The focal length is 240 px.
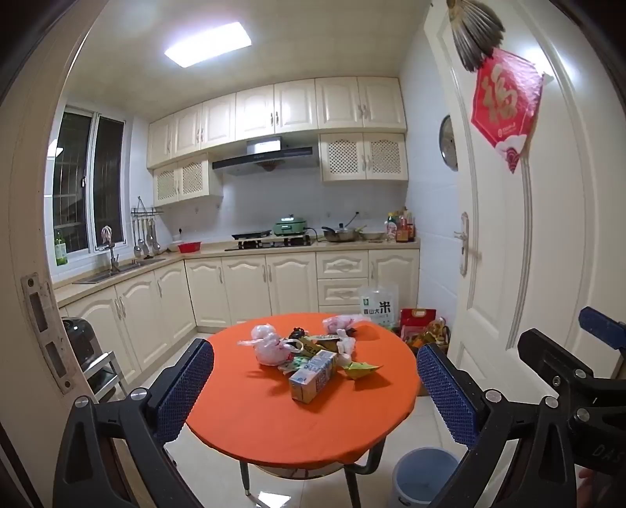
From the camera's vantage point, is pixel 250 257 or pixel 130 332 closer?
pixel 130 332

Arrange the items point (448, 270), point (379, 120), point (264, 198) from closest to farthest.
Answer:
1. point (448, 270)
2. point (379, 120)
3. point (264, 198)

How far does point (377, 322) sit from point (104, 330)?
1.982 metres

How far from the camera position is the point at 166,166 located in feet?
7.466

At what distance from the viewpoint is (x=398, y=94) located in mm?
1753

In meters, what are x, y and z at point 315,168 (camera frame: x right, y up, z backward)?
(0.030, 0.959, -2.324)

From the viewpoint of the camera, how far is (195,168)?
88.68 inches

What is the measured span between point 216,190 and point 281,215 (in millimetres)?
747

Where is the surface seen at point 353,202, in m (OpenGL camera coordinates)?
(0.394, 0.617, -2.331)

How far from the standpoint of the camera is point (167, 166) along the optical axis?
2276mm

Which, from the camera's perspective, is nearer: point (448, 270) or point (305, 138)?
point (448, 270)

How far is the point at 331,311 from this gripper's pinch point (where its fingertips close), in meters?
1.959

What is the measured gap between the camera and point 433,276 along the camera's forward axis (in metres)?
1.557

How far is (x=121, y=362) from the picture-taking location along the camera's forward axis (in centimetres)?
122.2

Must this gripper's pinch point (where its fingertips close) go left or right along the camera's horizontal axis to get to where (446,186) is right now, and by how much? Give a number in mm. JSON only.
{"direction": "right", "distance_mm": 792}

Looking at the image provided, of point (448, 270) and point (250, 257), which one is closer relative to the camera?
point (448, 270)

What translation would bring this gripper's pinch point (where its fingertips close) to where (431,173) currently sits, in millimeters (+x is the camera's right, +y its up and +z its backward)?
(812, 666, -1349)

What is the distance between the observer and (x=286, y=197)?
7.962 feet

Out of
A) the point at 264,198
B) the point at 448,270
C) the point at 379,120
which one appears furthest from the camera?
the point at 264,198

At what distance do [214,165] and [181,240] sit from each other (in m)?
1.055

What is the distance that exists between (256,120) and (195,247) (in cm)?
136.9

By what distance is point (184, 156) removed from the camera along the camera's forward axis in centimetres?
218.5

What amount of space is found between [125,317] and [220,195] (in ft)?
5.247

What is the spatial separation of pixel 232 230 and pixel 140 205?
3.515 feet

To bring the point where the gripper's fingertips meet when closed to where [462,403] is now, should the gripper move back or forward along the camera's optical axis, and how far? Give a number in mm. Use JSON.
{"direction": "back", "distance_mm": 61}

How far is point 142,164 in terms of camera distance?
2.053 meters

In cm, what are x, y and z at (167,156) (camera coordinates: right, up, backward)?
(-155.7, 118.0, -217.3)
